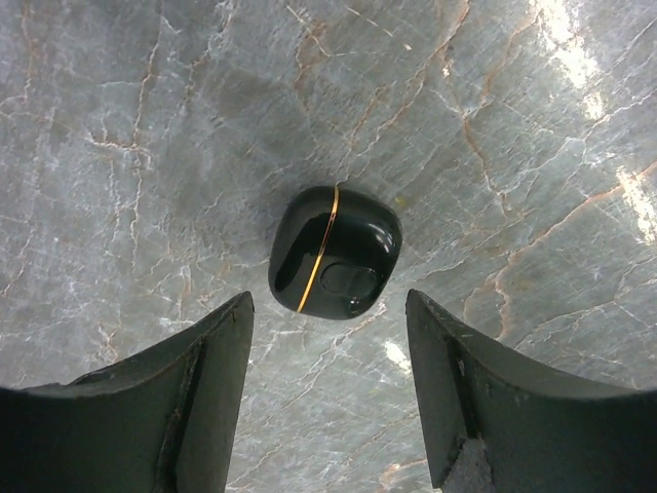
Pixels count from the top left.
Question: How far ahead along the tool axis is the black charging case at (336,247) from the TCP? Tell me briefly.
Answer: 0.6 cm from the fingertips.

Question: how far left-right is the black charging case relative to the hand
Tell me briefly.
Answer: For the black charging case: 0.2 cm to the right.

